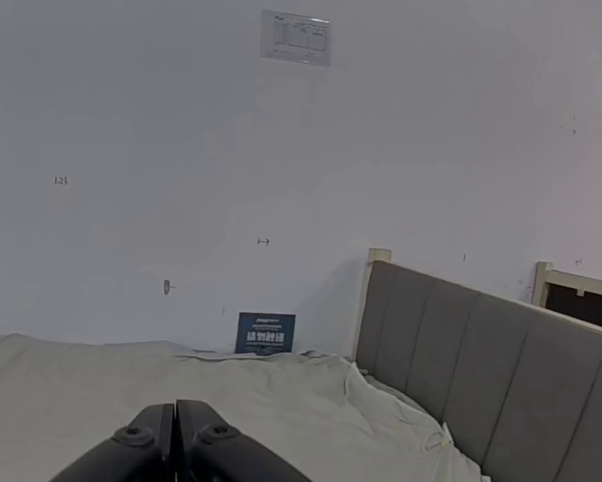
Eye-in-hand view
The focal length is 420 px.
<question>How far is point 339,86 away from point 80,222 (centimeters)? Round it. Leave out the unit.</question>
<answer>89</answer>
<question>If you stretched a string from point 318,6 straight to point 197,171, how long would it be (centimeters)? Round it. Leave out the unit.</question>
<answer>67</answer>
<question>Looking at this photo, what's the depth of point 318,6 (centimeters)? Round it. Leave out the unit.</question>
<answer>122</answer>
<question>I'd like the distance from the camera to point 80,222. Measure in centimeters. Round it. Leave out the unit.</question>
<answer>106</answer>
<question>How far away from the viewer does point 205,280 sit (centimeters)? Round it. Leave out the unit.</question>
<answer>119</answer>
<question>Need depth of point 372,272 from the camera. Measure in centimeters. Round it. Leave out the unit.</question>
<answer>123</answer>
<question>How far does the camera sit from point 197,171 (centimeters)? Round it. Leave out the unit.</question>
<answer>115</answer>
<question>What depth would a depth sensor at the camera report for point 14,34 (centimeters)? Round it. Leave out the unit.</question>
<answer>94</answer>
